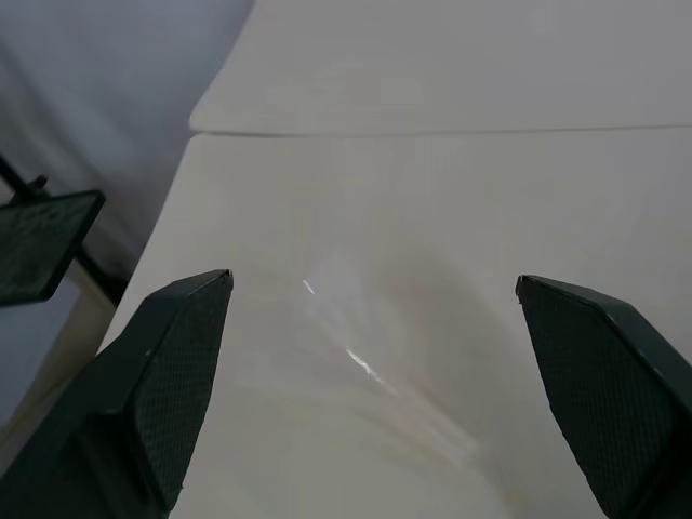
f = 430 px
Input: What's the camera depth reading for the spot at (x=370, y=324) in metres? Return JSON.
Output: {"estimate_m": 0.157}
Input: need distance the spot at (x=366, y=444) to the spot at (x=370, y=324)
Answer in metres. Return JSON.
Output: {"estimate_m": 0.042}
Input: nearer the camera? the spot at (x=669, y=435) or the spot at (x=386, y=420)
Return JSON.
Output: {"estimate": "spot at (x=669, y=435)"}
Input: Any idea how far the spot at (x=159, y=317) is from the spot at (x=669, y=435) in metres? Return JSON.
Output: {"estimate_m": 0.077}
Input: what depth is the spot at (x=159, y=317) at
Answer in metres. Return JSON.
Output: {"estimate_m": 0.070}
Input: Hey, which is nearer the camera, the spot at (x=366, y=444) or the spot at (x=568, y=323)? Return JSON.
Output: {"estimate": "spot at (x=568, y=323)"}
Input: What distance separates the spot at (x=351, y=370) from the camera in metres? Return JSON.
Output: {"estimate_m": 0.147}
